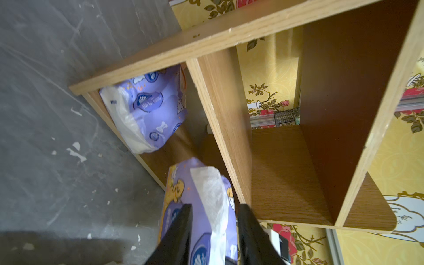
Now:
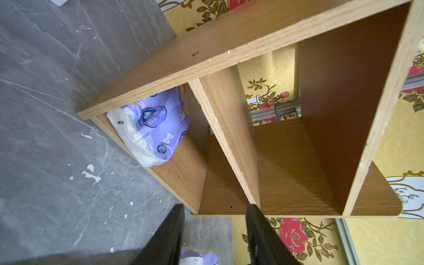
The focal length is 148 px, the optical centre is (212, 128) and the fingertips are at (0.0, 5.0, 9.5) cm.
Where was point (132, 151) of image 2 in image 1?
[122, 133]
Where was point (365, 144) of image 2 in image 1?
[364, 147]
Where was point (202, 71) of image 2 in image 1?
[201, 50]
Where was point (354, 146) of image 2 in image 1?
[351, 151]
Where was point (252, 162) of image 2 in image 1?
[246, 162]
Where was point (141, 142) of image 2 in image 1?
[133, 125]
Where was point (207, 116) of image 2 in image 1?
[203, 102]
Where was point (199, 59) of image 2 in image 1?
[199, 38]
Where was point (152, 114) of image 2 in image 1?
[147, 99]
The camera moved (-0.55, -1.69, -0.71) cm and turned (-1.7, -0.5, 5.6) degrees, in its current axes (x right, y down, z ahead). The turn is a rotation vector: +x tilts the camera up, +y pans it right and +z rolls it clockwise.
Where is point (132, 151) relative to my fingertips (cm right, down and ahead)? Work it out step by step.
In image 1: (122, 133)
Lens distortion: small, but non-square pixels can throw off triangulation
Estimated depth ≈ 22.0 cm
Right of the camera ≈ -12.0 cm
Down from the camera ≈ 3.1 cm
Offset = (right, down, depth) − fingertips = (-12.0, 3.1, 22.0) − (0.0, 5.0, 9.5) = (-12.0, -1.9, 12.5) cm
Would closing now pinch that exact spot? no
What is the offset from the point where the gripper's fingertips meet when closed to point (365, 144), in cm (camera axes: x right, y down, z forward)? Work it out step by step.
In image 1: (364, 147)
Lens distortion: small
Corrected for the turn = (364, 147) rotated by (1.7, 0.5, -5.6) degrees = (367, 128)
Parallax in y = 128 − 144 = -16 px
Pixels from centre = 128 − 128 = 0 px
Depth = (focal length × move down − pixels from centre × move ahead) ÷ parallax = (148 × (-1.69) − 0 × (-0.71)) ÷ (-16) = (-250.12 − 0) ÷ (-16) = -250.12 ÷ (-16) = 15.6 cm
Right of the camera ≈ 16.1 cm
Down from the camera ≈ 1.5 cm
Offset = (right, down, depth) − fingertips = (16.1, 1.5, 15.6) − (0.0, 5.0, 9.5) = (16.1, -3.5, 6.1) cm
Would closing now pinch that exact spot? no
